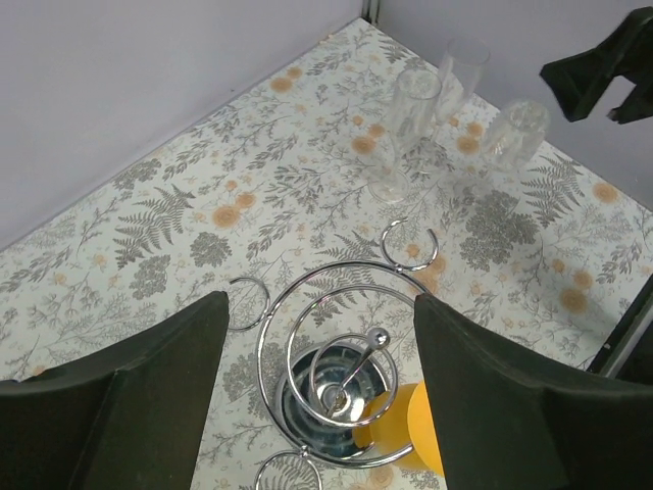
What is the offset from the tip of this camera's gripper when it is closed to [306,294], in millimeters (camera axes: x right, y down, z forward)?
(-28, 44, 418)

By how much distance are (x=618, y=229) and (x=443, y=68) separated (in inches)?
15.57

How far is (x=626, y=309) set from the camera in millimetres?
572

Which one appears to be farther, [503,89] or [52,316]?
[503,89]

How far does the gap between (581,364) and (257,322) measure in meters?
0.446

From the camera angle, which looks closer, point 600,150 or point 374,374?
point 374,374

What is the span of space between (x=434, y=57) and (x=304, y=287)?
0.587m

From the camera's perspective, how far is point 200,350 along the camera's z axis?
4.62 inches

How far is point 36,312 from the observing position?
1.782 feet

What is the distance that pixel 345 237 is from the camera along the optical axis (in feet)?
1.991

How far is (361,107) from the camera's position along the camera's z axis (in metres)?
0.720

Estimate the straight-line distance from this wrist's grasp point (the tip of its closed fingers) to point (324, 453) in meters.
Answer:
0.392

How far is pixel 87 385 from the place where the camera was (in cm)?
6.5

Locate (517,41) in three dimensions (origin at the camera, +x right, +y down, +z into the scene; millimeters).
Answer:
(329, -364, 684)

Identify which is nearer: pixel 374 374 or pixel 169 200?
pixel 374 374

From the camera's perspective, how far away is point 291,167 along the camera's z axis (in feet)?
2.160

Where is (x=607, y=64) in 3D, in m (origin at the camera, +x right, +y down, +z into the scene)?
(0.240, -0.160, 0.338)

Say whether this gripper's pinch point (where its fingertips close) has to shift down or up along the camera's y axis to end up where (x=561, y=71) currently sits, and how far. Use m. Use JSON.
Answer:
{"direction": "up", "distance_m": 0.197}

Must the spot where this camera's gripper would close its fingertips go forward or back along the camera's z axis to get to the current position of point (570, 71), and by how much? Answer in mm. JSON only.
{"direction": "forward", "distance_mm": 234}

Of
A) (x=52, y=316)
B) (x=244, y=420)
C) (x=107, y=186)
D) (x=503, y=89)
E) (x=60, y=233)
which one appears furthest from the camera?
(x=503, y=89)

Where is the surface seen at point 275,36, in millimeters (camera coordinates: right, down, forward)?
(-96, -386, 710)

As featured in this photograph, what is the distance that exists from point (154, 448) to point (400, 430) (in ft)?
0.929

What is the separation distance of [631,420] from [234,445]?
20.03 inches

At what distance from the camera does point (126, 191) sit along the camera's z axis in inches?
24.80

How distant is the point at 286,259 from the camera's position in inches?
23.17

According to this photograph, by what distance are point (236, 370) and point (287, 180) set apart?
1.000ft

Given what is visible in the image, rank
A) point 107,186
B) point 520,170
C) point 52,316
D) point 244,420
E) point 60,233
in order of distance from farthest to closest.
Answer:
point 520,170
point 107,186
point 60,233
point 52,316
point 244,420
